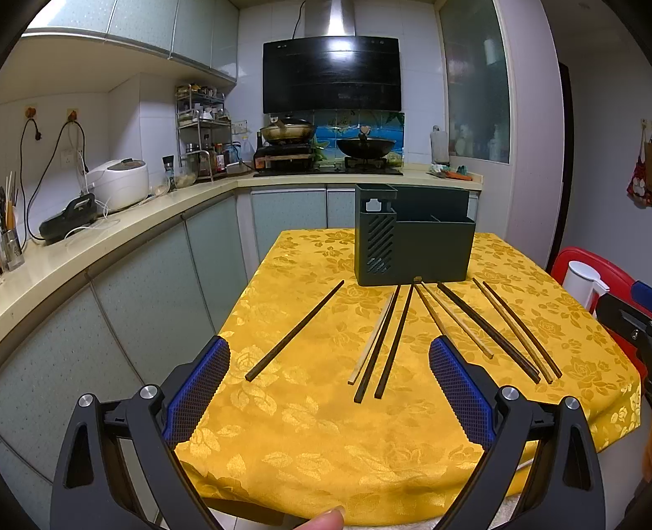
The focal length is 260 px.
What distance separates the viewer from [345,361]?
0.923ft

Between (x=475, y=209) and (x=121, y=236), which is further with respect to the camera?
(x=475, y=209)

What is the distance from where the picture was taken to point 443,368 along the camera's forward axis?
9.4 cm

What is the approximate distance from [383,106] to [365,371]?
151.3 centimetres

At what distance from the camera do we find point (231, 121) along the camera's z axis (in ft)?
4.750

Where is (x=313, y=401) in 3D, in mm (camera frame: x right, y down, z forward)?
(-13, 136, 231)

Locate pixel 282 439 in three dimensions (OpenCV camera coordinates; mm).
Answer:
(-39, 155, 189)

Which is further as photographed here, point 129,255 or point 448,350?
point 129,255

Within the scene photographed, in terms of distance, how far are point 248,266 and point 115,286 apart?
35.00 inches

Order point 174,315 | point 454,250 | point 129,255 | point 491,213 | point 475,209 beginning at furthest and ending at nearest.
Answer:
point 475,209, point 491,213, point 174,315, point 129,255, point 454,250

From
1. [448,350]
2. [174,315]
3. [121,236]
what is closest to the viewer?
[448,350]

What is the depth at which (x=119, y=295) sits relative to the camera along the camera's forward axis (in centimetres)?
47.8

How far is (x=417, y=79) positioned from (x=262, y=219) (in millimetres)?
1356

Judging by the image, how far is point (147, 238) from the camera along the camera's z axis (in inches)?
23.14

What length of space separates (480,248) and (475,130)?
0.893 meters

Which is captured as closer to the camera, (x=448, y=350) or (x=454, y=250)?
(x=448, y=350)

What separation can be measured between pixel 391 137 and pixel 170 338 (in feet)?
5.294

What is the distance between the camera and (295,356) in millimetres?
289

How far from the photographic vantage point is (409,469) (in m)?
0.153

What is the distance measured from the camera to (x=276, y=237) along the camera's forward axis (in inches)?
49.45

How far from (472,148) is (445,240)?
1.097 metres

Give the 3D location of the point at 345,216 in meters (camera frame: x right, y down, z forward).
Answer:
(0.093, -0.225, 1.183)

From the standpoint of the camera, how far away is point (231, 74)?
1.274 metres
